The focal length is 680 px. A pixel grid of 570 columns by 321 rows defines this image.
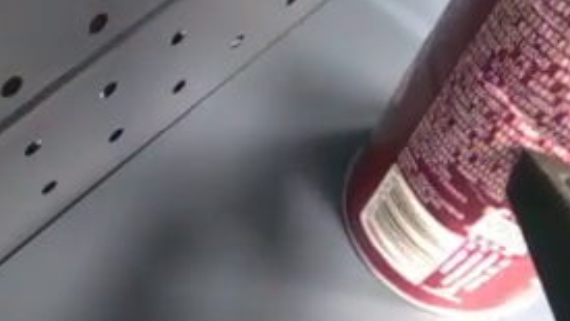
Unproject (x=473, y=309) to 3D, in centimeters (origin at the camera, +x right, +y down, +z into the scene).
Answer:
(5.1, 4.1, 19.1)

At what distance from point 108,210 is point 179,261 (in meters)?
0.03

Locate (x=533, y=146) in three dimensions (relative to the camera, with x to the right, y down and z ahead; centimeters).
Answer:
(4.5, -0.2, 13.4)

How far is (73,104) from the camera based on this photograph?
0.17m

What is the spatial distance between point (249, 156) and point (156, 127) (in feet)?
0.10

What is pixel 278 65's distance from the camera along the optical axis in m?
0.23

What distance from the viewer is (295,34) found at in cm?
23.2

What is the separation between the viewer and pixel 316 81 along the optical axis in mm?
225

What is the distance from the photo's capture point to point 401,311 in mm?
195

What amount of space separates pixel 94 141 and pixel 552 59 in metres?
0.12

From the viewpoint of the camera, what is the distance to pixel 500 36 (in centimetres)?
12.8

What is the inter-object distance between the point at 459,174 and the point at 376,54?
0.285 feet

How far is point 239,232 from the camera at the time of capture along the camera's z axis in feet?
0.65

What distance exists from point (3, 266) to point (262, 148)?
8.5 cm

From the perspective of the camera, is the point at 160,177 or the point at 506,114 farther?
the point at 160,177

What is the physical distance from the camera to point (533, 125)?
13.1 centimetres

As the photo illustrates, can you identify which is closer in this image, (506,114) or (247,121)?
(506,114)

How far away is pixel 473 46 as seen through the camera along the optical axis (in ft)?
0.45

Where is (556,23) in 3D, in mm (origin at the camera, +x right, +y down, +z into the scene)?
(42, -21, 116)

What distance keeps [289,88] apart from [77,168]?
0.241ft

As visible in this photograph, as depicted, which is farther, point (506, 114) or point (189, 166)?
point (189, 166)
